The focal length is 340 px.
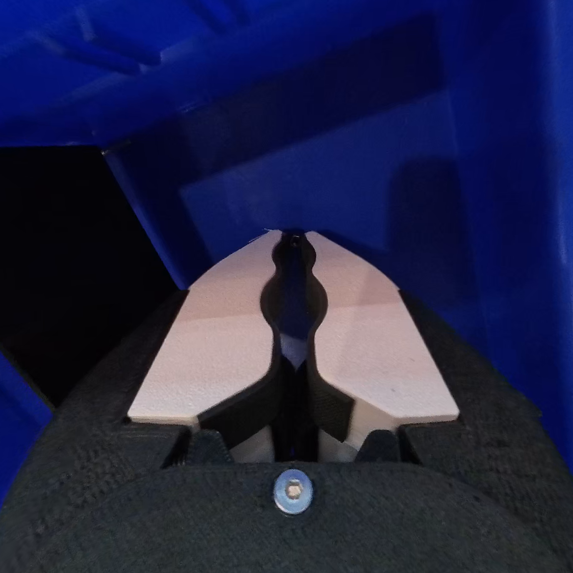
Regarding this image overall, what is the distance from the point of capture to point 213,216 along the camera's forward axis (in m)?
0.142

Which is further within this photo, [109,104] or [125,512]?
[109,104]

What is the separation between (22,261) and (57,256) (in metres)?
0.010

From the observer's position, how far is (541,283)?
108mm

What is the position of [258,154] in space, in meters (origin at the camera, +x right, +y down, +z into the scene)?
(-0.011, -0.053, 0.129)

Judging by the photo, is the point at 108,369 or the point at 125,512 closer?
the point at 125,512

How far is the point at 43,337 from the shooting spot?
8.5cm

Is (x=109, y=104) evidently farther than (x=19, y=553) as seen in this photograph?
Yes

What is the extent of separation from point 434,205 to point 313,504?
120 millimetres

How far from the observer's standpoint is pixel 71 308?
0.310 ft

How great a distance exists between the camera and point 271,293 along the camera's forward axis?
0.098 metres

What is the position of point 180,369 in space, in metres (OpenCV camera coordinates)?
(-0.023, 0.017, 0.075)

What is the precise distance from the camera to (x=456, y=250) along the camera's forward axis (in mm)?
141

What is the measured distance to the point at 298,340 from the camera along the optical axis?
169mm

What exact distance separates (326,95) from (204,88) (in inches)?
1.74

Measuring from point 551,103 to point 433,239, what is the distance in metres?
0.068

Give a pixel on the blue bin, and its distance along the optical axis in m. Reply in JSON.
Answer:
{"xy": [524, 163], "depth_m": 0.094}

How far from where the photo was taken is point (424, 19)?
0.344 feet
